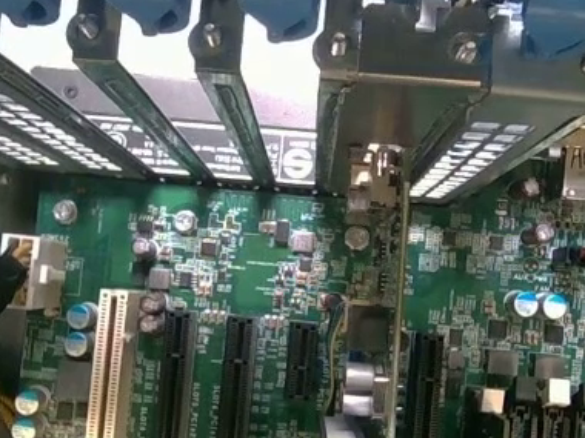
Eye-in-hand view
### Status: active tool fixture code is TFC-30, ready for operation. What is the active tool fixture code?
TFC-30

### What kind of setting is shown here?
inside a computer case

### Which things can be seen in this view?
A green circuit board with black slots, a cream slot, capacitors, an upright card, metal slot brackets and blue plastic pieces.

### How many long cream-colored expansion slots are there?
one

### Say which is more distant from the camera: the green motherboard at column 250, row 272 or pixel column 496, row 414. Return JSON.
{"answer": "green motherboard at column 250, row 272"}

